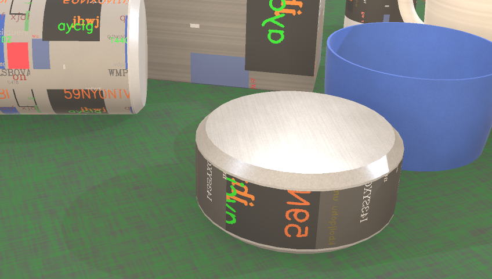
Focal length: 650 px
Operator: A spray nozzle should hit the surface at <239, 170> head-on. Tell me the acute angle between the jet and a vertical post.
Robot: 45 degrees
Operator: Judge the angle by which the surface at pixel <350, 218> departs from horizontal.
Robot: 90 degrees
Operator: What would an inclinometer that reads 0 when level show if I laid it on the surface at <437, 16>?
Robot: 86 degrees
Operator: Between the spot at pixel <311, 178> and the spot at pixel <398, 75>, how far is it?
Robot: 16.4 cm
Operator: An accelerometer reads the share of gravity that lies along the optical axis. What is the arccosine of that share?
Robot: 63 degrees
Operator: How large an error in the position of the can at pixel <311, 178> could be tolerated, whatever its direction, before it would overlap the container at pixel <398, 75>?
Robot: 0.6 cm
